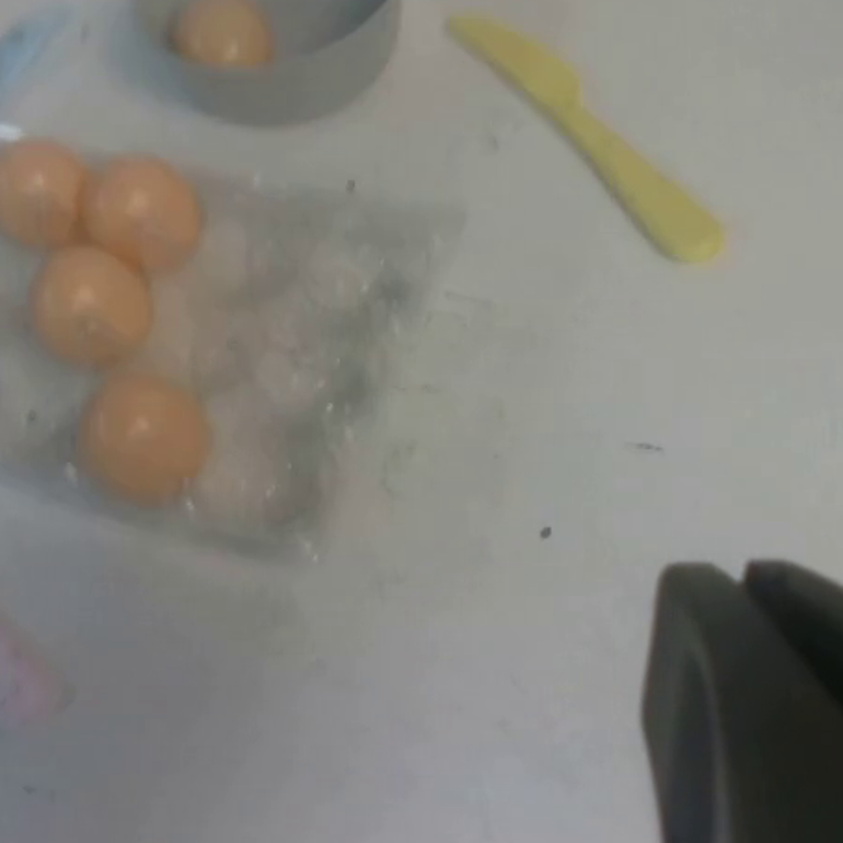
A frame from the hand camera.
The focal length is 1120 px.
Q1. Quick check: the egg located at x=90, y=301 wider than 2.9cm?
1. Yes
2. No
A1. 1. Yes

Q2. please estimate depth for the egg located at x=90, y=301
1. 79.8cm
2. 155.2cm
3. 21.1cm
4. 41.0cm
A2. 4. 41.0cm

